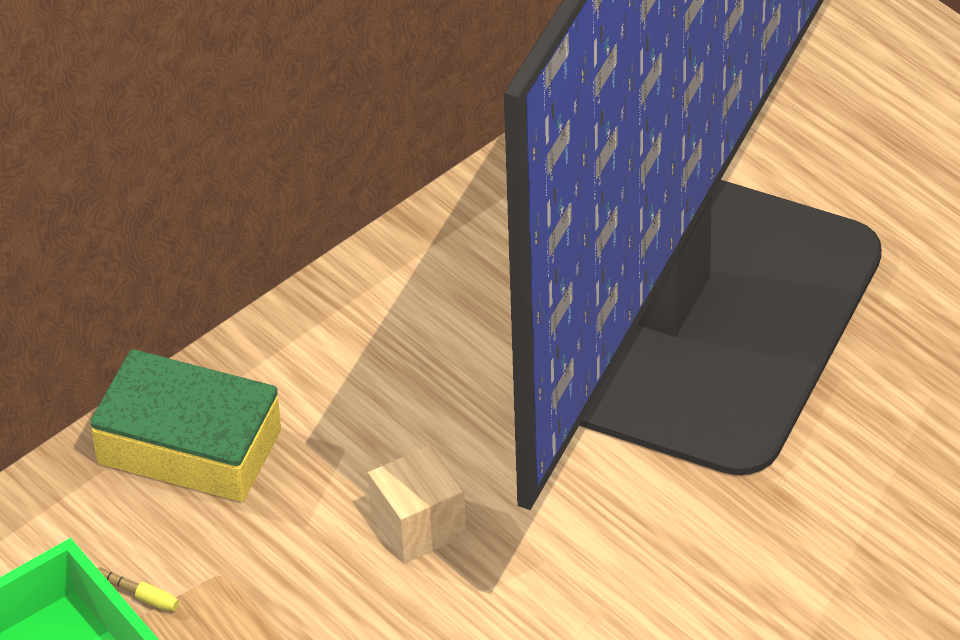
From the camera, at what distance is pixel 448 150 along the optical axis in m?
3.004

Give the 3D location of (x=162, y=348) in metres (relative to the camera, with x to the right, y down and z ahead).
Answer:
(-0.232, 0.021, 2.885)

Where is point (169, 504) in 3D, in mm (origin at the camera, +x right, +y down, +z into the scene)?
(-185, 110, 2356)

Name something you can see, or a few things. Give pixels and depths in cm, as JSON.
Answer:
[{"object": "monitor", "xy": [658, 241], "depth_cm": 228.1}, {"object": "plug", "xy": [143, 591], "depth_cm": 229.8}]

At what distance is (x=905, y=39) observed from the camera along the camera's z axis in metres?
2.606

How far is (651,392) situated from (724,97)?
192 mm

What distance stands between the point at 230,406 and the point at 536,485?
0.791ft

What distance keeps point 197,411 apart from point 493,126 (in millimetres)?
730

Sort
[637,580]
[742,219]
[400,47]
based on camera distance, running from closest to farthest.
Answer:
[637,580]
[742,219]
[400,47]

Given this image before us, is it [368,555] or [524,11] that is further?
[524,11]

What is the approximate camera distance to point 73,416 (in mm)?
2854

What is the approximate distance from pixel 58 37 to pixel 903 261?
0.580m

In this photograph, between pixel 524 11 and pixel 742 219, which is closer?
pixel 742 219

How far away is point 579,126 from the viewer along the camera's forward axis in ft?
6.795

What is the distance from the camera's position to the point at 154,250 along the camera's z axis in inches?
110.70

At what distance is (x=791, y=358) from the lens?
2.407 metres

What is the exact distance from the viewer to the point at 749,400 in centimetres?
238.5

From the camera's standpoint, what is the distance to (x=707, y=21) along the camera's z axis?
88.14 inches
